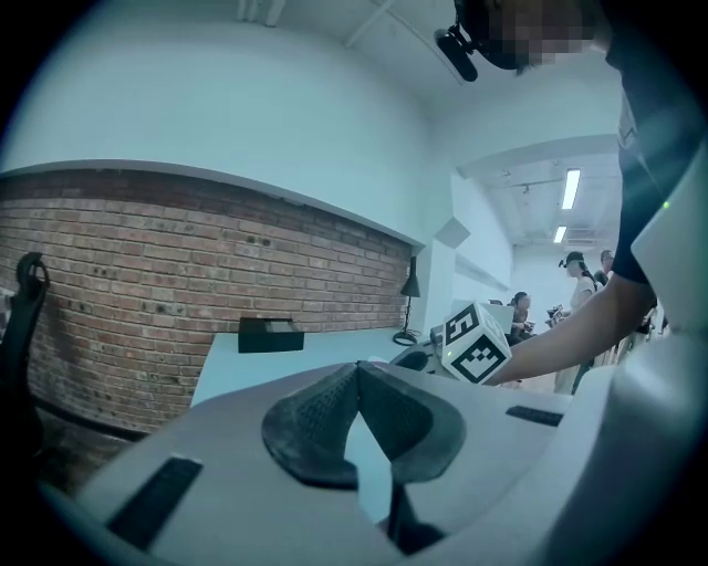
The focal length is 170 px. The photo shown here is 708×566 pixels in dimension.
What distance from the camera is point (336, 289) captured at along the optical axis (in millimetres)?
967

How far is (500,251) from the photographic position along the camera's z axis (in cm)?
286.7

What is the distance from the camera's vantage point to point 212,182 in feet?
1.830

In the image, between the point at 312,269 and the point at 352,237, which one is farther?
the point at 352,237

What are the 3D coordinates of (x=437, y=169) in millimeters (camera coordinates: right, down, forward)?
(681, -928, 1169)

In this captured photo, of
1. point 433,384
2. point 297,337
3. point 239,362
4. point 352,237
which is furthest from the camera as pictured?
point 352,237

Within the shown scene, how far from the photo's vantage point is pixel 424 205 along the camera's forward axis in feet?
3.929

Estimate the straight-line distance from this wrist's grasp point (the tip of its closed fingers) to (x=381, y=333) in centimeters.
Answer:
100.0

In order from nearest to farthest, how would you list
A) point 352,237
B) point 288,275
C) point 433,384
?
1. point 433,384
2. point 288,275
3. point 352,237

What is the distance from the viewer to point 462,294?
2.073 metres

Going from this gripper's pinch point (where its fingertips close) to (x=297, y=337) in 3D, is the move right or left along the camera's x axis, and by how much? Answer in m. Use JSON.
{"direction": "left", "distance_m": 0.244}

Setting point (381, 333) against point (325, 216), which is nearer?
point (325, 216)

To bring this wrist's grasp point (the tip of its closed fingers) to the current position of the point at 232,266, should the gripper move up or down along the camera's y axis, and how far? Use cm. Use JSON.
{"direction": "up", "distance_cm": 11.5}

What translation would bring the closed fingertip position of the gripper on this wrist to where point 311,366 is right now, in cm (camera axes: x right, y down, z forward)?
(-16.3, 24.8, 42.8)

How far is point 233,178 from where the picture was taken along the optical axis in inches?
21.03

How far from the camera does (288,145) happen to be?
615 millimetres

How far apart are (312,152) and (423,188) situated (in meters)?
0.903

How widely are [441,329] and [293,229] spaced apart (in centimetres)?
80.0

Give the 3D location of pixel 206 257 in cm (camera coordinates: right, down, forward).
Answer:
(-65.0, -10.3, 58.3)

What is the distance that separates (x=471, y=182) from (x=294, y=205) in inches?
98.05

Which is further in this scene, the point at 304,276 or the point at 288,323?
the point at 304,276

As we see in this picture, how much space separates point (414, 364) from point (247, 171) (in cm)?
84.1

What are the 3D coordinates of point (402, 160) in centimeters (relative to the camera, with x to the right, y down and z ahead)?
(33.4, -86.8, 103.9)

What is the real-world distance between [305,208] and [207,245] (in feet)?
1.673

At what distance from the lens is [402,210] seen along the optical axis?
3.437ft

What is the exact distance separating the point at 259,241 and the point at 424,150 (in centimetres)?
150.8

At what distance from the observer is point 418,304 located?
121.6cm
